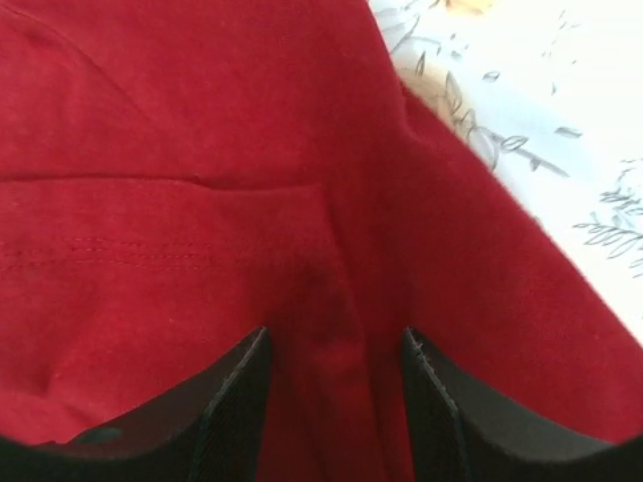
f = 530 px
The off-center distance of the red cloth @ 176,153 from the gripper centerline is 4 centimetres to the left.
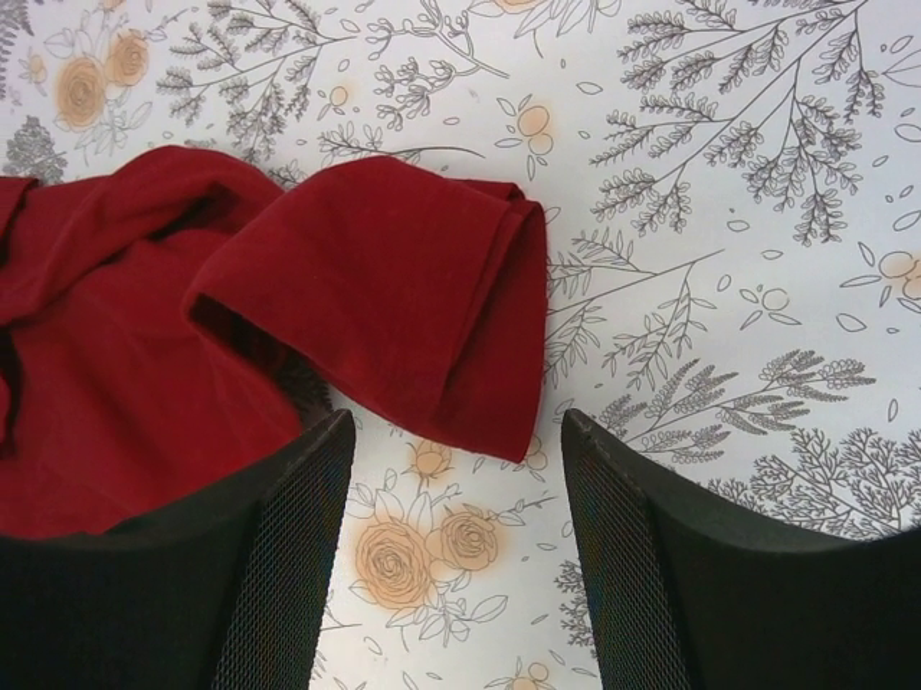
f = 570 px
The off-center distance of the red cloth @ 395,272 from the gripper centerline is 2 centimetres to the left.
